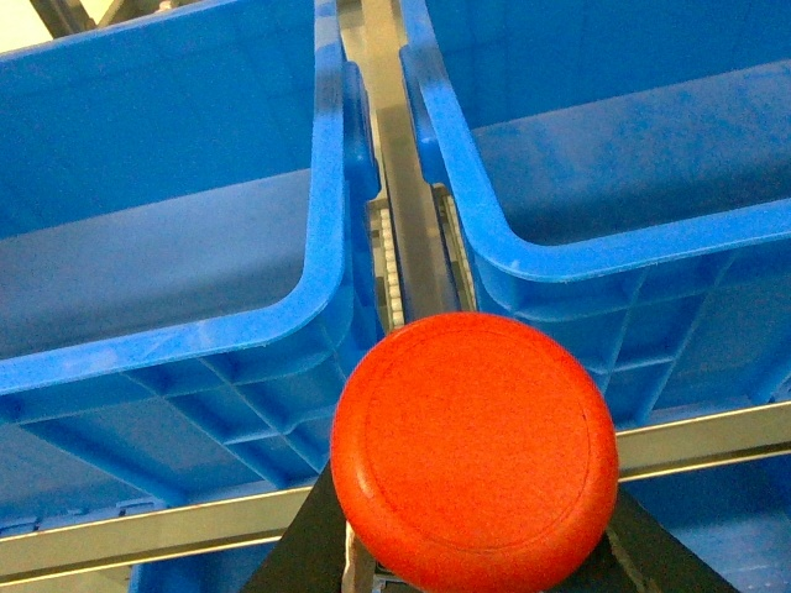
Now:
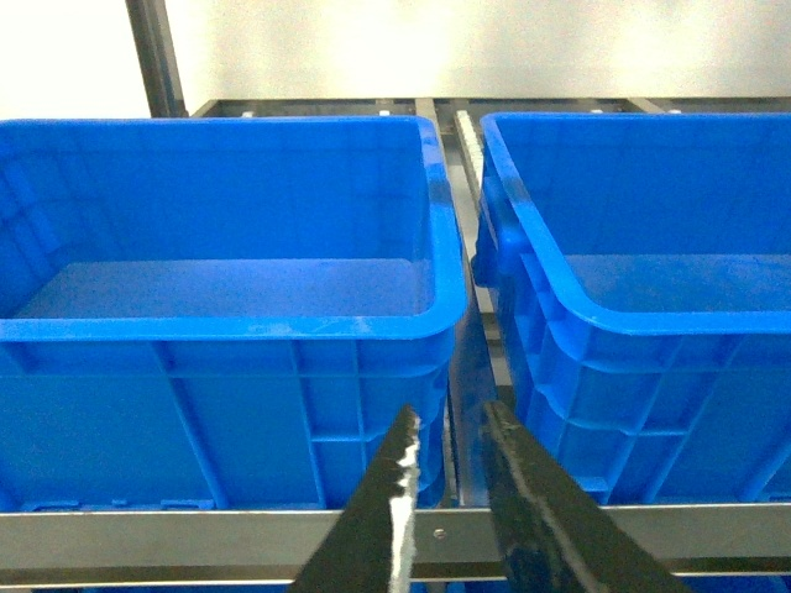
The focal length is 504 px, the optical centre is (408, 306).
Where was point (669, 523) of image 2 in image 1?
[670, 437]
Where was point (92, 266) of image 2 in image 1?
[17, 240]
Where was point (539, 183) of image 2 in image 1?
[490, 29]
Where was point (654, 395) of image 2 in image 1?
[621, 333]
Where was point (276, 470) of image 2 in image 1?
[209, 468]
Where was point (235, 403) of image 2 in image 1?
[117, 428]
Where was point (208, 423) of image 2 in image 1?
[104, 447]
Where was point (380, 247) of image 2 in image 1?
hidden
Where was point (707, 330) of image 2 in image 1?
[676, 255]
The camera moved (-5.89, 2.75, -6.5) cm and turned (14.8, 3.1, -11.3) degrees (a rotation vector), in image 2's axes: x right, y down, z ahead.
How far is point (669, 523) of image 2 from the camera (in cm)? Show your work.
Same point in image 1: (670, 437)
Lens distortion: small
Without the rotation = (670, 437) rotated by (-14.8, -3.1, 11.3) degrees = (619, 637)
Disparity in y = 637 - 523 = 114 px
Pixels from centre = 637 - 306 = 331 px
Depth = (focal length * move down - pixels from centre * move ahead) / disparity = (504 * 2.75 - 331 * (-6.5)) / 114 = (1386 - (-2151.5)) / 114 = 3537.5 / 114 = 31.0 cm
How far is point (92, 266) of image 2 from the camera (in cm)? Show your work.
Same point in image 1: (17, 240)
Lens distortion: small
Without the rotation = (17, 240) rotated by (-14.8, -3.1, 11.3) degrees = (-11, 290)
Disparity in x = -11 - 92 = -103 px
Pixels from centre = -11 - 408 = -419 px
Depth = (focal length * move right - pixels from centre * move ahead) / disparity = (504 * (-5.89) - (-419) * (-6.5)) / (-103) = (-2968.56 - 2723.5) / (-103) = -5692.06 / (-103) = 55.3 cm
